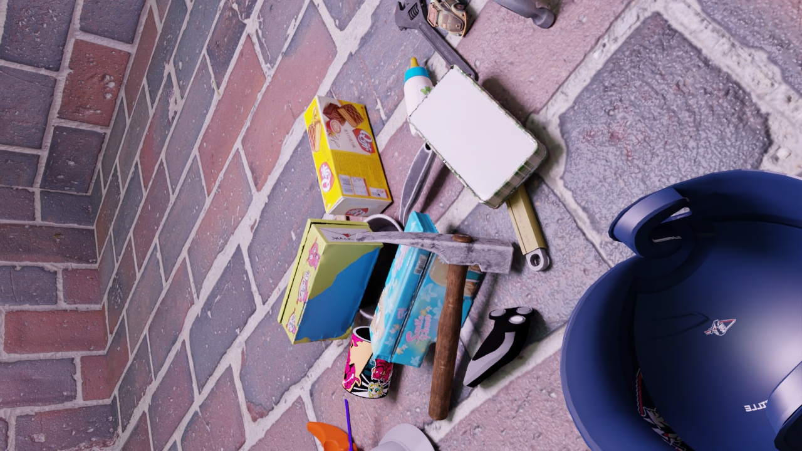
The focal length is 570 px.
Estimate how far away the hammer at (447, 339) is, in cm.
84.5
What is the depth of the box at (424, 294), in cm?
90.3
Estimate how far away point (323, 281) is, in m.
0.976
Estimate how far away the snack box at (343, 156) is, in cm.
107.7
